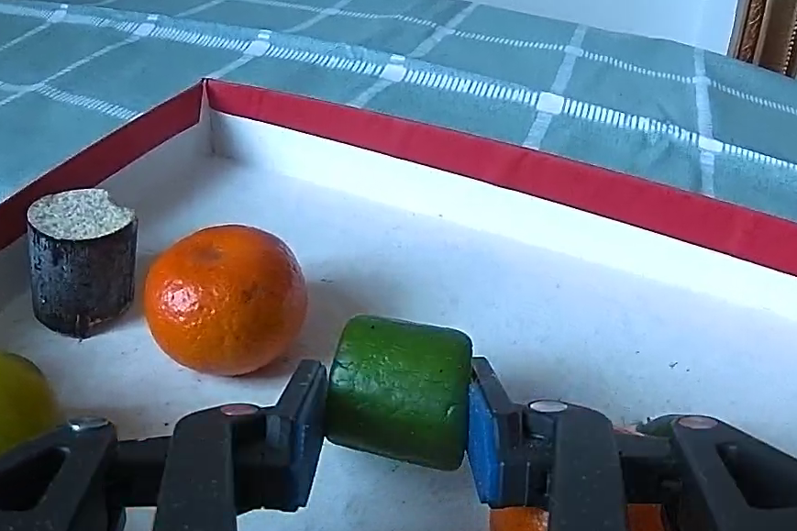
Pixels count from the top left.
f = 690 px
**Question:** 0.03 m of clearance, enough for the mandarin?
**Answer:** No

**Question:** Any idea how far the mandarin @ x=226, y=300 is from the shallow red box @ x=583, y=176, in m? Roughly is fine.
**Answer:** About 0.13 m

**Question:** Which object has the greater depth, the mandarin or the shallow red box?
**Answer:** The shallow red box

